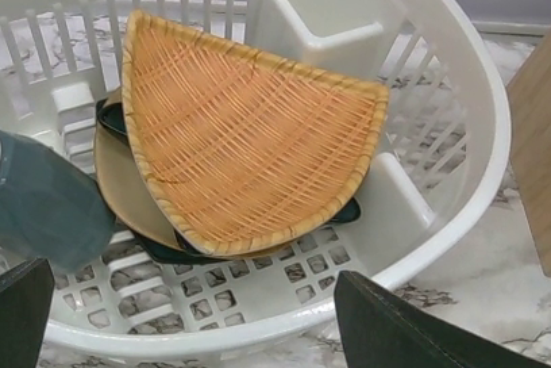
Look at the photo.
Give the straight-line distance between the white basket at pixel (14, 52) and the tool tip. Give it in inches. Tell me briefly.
Something like 14.2 inches.

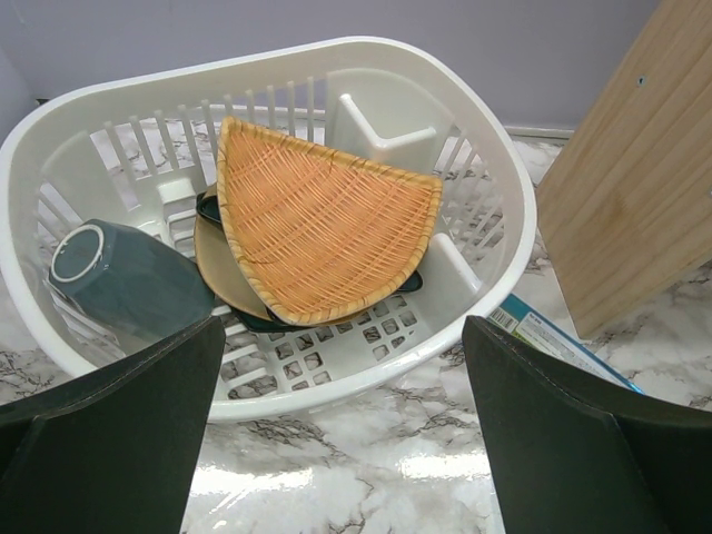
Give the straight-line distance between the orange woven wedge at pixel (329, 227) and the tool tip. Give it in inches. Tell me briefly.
Something like 11.6 inches.

